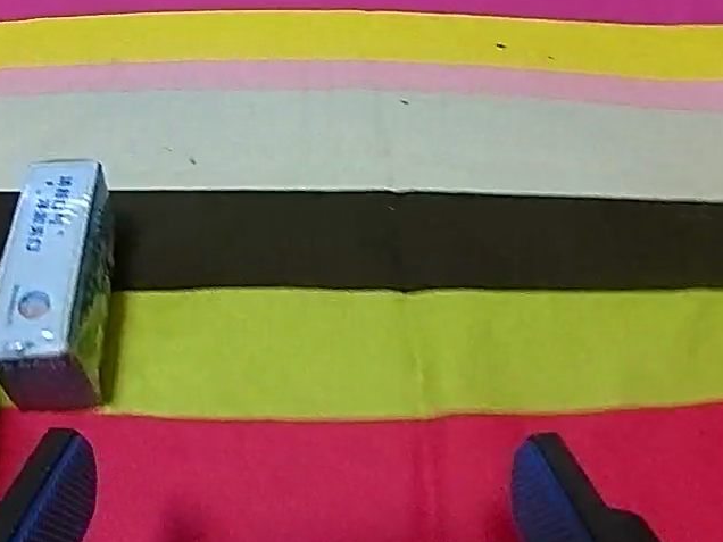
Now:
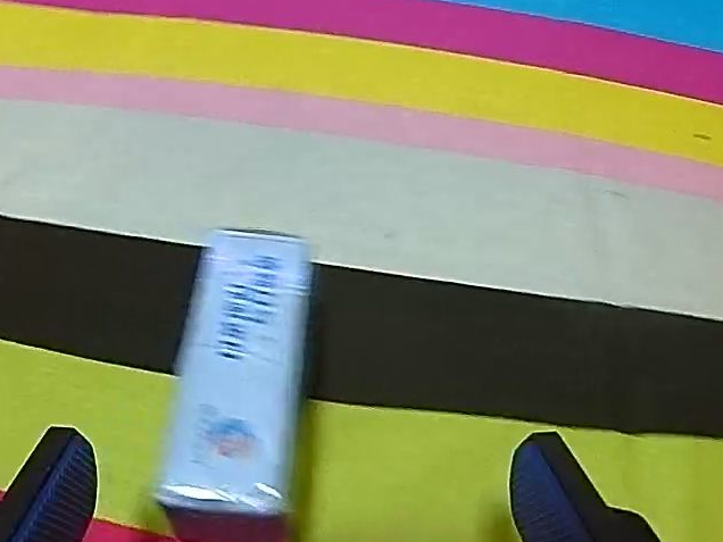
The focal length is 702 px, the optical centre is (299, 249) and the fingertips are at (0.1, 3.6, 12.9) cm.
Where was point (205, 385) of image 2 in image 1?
[14, 271]
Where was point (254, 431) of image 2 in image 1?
[47, 298]
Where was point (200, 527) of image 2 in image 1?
[19, 382]
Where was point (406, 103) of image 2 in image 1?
[216, 56]
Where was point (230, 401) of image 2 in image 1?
[31, 279]
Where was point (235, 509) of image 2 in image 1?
[33, 353]
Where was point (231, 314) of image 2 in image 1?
[36, 219]
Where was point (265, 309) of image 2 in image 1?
[61, 213]
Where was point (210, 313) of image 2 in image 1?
[21, 221]
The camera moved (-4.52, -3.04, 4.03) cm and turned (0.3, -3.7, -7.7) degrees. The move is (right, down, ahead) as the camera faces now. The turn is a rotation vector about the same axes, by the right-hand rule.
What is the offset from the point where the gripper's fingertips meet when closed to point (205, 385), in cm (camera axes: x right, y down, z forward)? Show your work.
Match in image 1: (14, 271)
Lens distortion: large, but it has little effect on this depth
With the camera's turn undone = (14, 271) rotated by (-0.3, 3.7, 7.7) degrees = (65, 240)
Disparity in y = 240 - 385 = -145 px
Pixels from centre = 240 - 249 = -9 px
Depth = (focal length × move down - pixels from centre × move ahead) / disparity = (702 × (-3.04) - (-9) × 4.03) / (-145) = (-2134.08 - (-36.27)) / (-145) = -2097.81 / (-145) = 14.5 cm
Right of the camera = (x - centre x) × depth / focal length = (205 - 299) × 14.5 / 702 = -1.9 cm
Down from the camera = (y - centre y) × depth / focal length = (385 - 249) × 14.5 / 702 = 2.8 cm
From the fingertips = (right, down, depth) - fingertips = (-1.9, 2.8, 14.5) - (0.1, 3.6, 12.9) = (-2.0, -0.8, 1.6) cm
Between the fingers? no
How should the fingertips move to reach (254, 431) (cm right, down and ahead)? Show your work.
Match in image 1: (47, 298)
Lens distortion: small
With the camera's turn undone = (47, 298) rotated by (-0.3, 3.7, 7.7) degrees = (92, 270)
Disparity in x = 92 - 254 = -162 px
Pixels from centre = 92 - 299 = -207 px
Depth = (focal length × move right - pixels from centre × move ahead) / disparity = (702 × (-4.52) - (-207) × 4.03) / (-162) = (-3173.04 - (-834.21)) / (-162) = -2338.83 / (-162) = 14.4 cm
Right of the camera = (x - centre x) × depth / focal length = (254 - 299) × 14.4 / 702 = -0.9 cm
Down from the camera = (y - centre y) × depth / focal length = (431 - 249) × 14.4 / 702 = 3.7 cm
From the fingertips = (right, down, depth) - fingertips = (-0.9, 3.7, 14.4) - (0.1, 3.6, 12.9) = (-1.0, 0.1, 1.5) cm
Between the fingers? maybe
